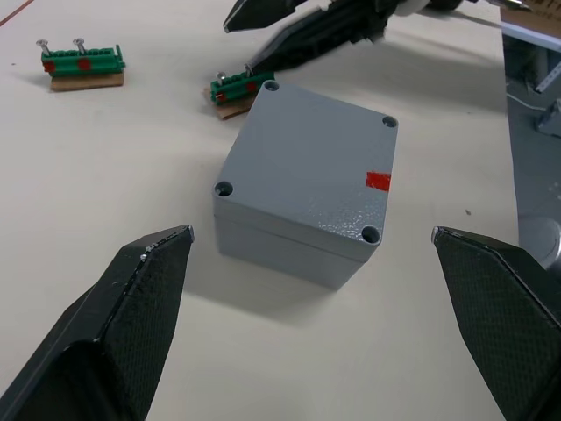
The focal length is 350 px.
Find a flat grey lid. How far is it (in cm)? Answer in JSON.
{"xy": [301, 158], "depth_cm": 15.7}
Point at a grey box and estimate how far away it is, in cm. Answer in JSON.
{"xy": [278, 253], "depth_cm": 16.7}
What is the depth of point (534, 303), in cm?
6.1
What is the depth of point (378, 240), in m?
0.140
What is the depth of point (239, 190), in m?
0.142
